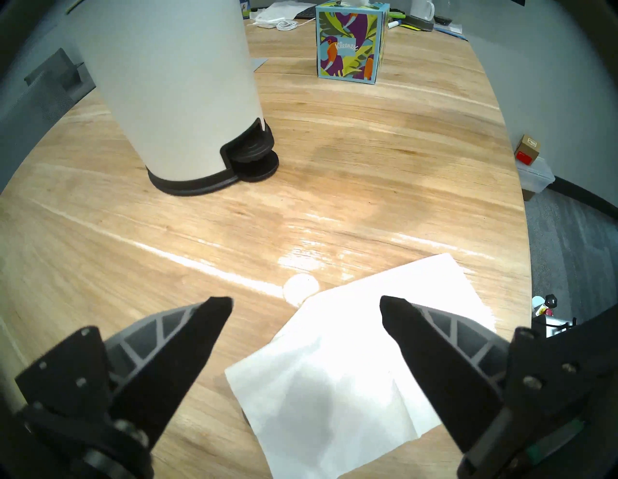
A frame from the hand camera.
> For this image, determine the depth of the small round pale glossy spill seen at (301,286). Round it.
Its depth is about 21 cm.
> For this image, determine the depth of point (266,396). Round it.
Its depth is about 16 cm.
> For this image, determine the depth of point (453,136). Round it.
Its depth is about 32 cm.
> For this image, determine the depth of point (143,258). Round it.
Its depth is about 24 cm.
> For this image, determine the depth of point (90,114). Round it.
Its depth is about 47 cm.
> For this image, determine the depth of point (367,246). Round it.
Its depth is about 23 cm.
